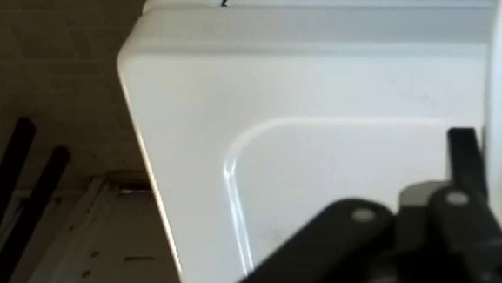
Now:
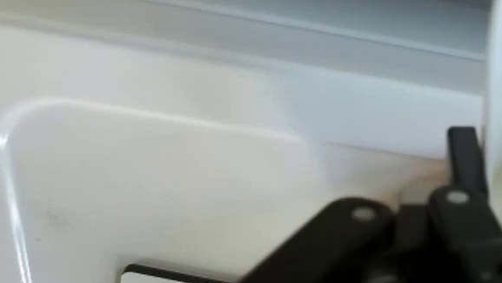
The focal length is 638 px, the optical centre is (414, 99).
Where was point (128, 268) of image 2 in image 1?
hidden
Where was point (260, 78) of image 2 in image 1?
[484, 65]
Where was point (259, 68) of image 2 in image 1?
[482, 54]
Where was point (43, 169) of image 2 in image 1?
[268, 191]
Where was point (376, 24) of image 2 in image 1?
out of view
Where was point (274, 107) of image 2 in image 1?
hidden
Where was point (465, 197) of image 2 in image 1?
on the gripper
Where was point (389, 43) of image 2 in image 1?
out of view
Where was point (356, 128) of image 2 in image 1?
out of view
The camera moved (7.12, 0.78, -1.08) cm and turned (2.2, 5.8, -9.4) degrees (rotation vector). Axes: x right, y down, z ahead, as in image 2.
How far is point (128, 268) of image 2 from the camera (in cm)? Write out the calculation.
Same point in image 1: hidden, so can't triangulate
Depth by eye ≈ 34.8 cm
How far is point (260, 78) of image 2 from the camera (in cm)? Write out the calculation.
Same point in image 1: (484, 65)
Lens distortion: small
Corrected for the turn = (484, 65) rotated by (-2.2, -5.8, 9.4) degrees = (422, 96)
Parallax in x = 422 − 260 = 162 px
Pixels from centre = 422 − 414 = 8 px
Depth = (focal length × move right − pixels from centre × move ahead) / parallax = (638 × 7.12 − 8 × (-1.08)) / 162 = (4542.56 − (-8.64)) / 162 = 4551.2 / 162 = 28.1 cm
